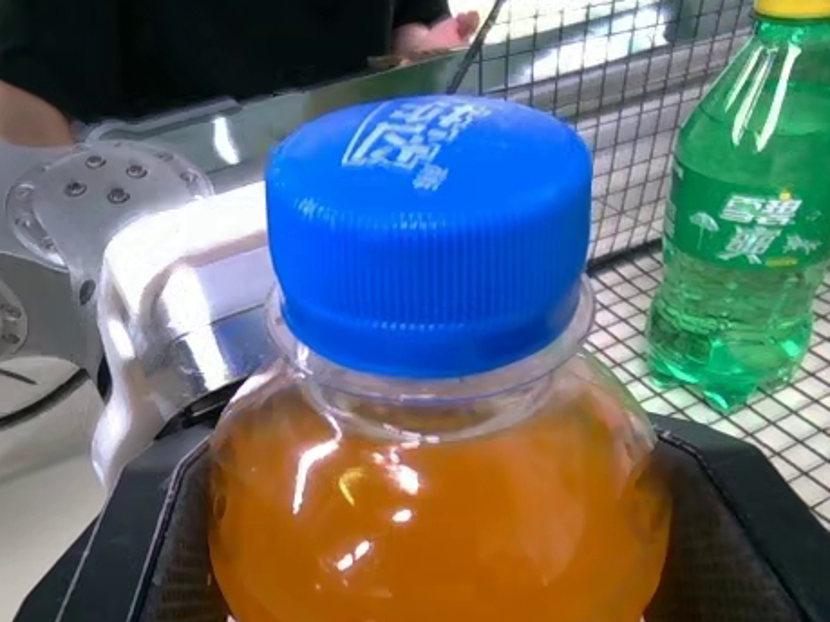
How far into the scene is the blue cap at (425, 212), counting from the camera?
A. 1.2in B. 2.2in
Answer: B
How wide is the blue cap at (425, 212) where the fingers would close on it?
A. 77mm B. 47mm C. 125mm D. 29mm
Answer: D
